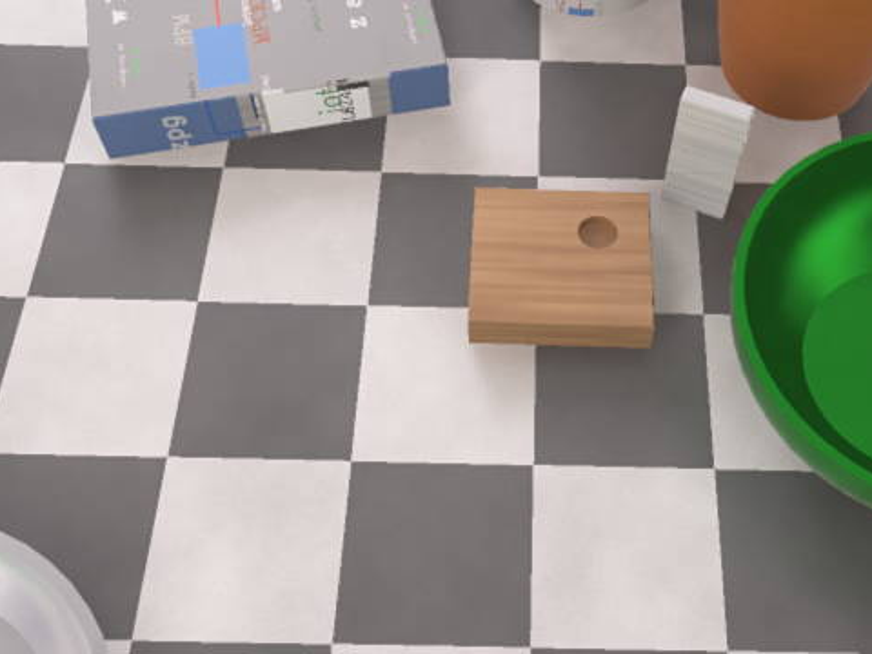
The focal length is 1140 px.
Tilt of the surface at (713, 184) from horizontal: 90°
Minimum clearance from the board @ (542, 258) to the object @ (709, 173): 0.9 cm
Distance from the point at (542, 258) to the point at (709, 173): 6.5 cm
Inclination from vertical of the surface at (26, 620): 63°
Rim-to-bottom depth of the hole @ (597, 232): 0.4 cm
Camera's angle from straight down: 31°
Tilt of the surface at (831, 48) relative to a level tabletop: 83°
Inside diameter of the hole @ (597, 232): 1.4 cm
